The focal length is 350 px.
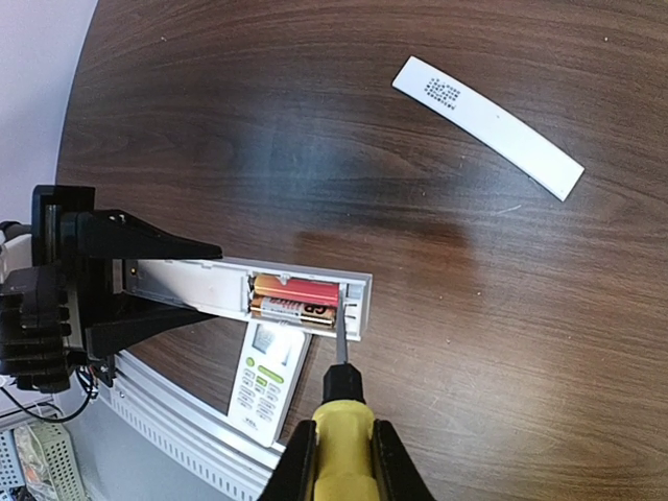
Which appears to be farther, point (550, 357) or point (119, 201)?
point (119, 201)

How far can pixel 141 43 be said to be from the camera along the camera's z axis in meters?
0.373

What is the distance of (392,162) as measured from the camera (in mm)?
255

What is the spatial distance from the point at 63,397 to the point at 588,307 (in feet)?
2.831

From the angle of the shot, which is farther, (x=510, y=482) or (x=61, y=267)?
(x=510, y=482)

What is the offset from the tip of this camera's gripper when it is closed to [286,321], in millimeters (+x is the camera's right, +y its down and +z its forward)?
(-27, -19, 77)

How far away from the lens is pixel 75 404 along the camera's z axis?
0.510 m

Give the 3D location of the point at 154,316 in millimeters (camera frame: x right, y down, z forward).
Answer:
(-96, 36, 166)

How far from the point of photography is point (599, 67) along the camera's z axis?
0.614 ft

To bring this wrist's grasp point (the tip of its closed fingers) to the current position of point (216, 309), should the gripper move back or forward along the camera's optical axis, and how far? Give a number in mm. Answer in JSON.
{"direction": "forward", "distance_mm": 84}

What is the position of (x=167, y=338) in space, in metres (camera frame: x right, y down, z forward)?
(-0.197, 0.104, 0.366)

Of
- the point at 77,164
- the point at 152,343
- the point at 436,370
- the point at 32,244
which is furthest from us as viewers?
the point at 77,164

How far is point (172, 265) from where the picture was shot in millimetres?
178

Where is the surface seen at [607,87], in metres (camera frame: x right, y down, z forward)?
(0.195, -0.117, 0.187)

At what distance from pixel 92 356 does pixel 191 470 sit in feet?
1.099

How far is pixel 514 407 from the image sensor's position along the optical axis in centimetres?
22.8

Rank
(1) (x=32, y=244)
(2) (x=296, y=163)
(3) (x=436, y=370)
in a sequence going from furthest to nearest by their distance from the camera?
(2) (x=296, y=163)
(3) (x=436, y=370)
(1) (x=32, y=244)

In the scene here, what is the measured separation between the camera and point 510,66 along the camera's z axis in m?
0.215

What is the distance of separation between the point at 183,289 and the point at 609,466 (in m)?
0.345

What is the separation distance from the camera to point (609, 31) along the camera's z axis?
0.179m

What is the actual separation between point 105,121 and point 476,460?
0.591 metres

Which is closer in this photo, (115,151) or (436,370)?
(436,370)

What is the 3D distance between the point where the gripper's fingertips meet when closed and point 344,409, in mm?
9

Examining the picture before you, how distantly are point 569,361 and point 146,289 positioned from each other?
0.286 meters

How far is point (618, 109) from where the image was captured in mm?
185

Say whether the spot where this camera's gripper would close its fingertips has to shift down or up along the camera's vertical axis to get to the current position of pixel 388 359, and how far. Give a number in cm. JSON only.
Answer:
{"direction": "down", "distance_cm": 3.2}

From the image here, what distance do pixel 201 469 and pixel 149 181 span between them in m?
0.358
